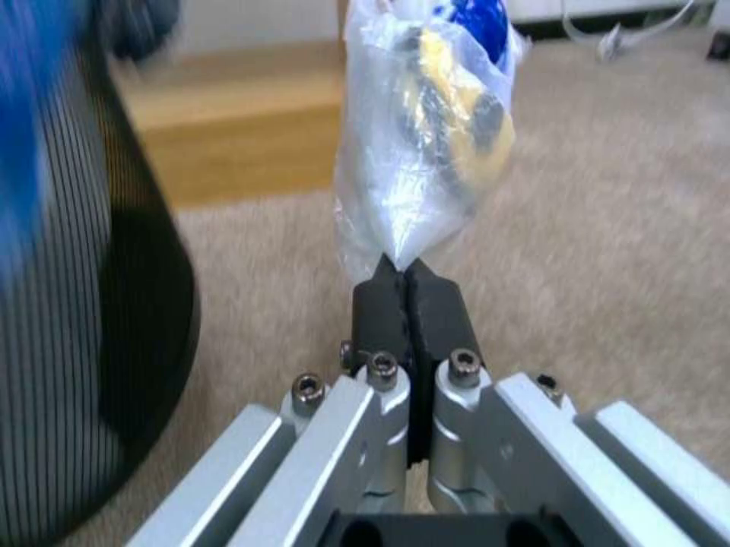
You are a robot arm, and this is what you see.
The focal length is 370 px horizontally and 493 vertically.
proximity winner pixel (303, 242) vs pixel (571, 102): Pixel (303, 242)
pixel (565, 181) distance from lens: 49.2cm
pixel (242, 118) → pixel (303, 242) length: 15.1cm
